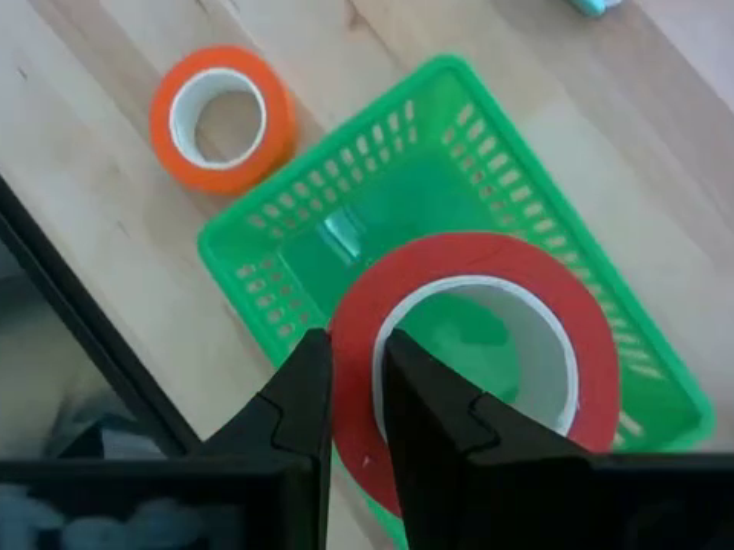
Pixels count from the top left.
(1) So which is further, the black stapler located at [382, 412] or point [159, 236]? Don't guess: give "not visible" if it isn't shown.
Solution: not visible
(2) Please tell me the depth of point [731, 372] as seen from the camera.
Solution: 0.235 m, roughly.
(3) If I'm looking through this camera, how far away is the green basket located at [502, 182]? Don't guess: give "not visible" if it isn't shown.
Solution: The depth is 0.202 m.
